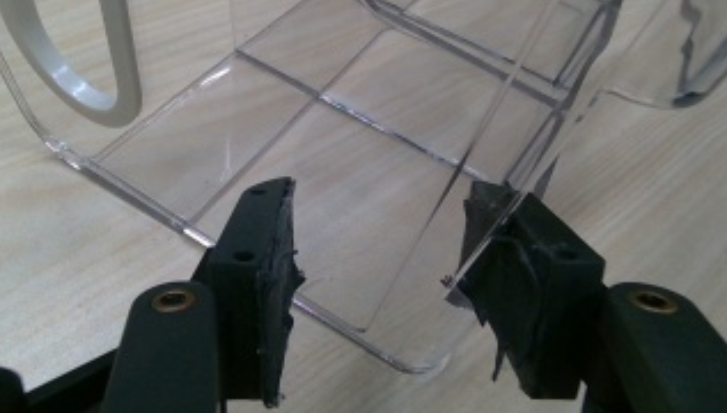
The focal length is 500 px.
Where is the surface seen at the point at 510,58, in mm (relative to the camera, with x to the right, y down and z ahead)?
(70, -71, 239)

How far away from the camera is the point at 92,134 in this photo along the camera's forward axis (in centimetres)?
16.7

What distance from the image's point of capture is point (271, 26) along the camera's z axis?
0.223m

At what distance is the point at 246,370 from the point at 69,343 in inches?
2.96

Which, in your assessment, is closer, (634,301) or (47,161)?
(634,301)

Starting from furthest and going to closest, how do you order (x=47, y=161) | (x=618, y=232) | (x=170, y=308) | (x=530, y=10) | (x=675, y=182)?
(x=530, y=10), (x=675, y=182), (x=618, y=232), (x=47, y=161), (x=170, y=308)

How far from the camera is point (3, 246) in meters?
0.136

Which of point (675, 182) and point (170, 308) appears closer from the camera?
point (170, 308)

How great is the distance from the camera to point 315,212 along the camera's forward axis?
0.163m

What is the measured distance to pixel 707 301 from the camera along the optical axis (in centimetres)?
16.9

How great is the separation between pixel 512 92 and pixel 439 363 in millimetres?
133

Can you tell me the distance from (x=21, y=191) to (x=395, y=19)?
0.177m

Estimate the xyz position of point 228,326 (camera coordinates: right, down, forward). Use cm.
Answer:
(-2.0, 1.8, 7.5)

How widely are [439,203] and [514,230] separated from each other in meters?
0.082

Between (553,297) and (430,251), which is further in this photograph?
(430,251)

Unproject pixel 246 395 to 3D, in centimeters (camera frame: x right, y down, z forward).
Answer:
(-1.8, 3.0, 7.7)

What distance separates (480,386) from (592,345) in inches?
2.66

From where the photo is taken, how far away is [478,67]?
230 millimetres

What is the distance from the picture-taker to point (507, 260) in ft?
0.291

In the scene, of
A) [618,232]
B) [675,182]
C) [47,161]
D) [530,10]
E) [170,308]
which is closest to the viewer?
[170,308]

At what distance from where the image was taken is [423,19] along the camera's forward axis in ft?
0.812

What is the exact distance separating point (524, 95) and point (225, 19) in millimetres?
138

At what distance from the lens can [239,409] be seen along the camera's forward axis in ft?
0.402
